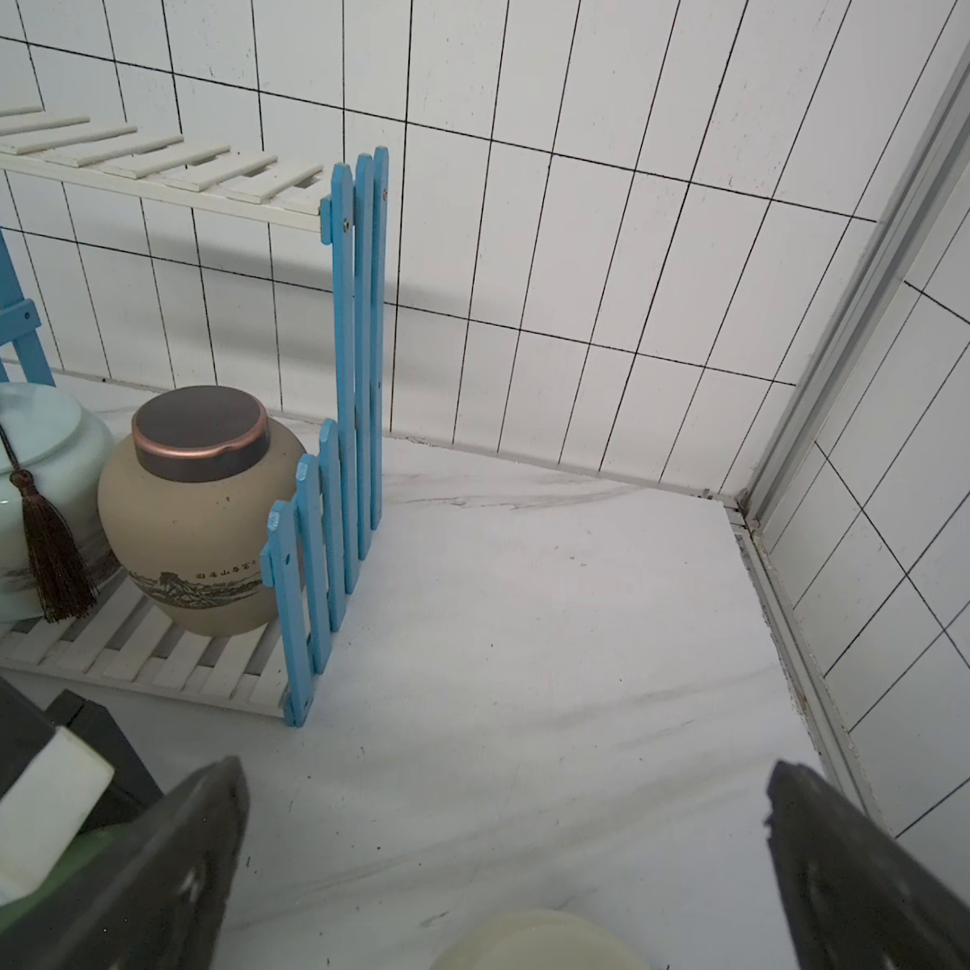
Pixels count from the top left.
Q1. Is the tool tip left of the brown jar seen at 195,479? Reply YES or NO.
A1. NO

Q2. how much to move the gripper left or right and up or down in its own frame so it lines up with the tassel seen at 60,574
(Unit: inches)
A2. It's 10.8 in left and 4.1 in down.

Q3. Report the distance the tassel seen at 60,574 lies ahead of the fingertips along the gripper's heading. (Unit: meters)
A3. Around 0.209 m to go.

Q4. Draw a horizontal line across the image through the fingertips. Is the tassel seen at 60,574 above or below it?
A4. The tassel seen at 60,574 appears above the fingertips in the image.

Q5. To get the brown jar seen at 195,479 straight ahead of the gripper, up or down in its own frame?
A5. It's down.

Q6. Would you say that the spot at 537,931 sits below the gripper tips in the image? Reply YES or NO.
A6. YES.

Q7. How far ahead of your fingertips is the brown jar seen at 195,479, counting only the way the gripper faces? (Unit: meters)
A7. 0.210 m in the pointing direction.

